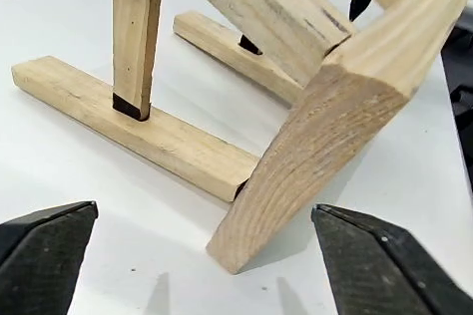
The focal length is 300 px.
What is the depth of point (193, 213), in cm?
20.5
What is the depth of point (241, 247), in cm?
16.5
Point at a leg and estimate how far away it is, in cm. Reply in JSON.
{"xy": [365, 81], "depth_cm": 9.0}
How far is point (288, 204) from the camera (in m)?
0.133
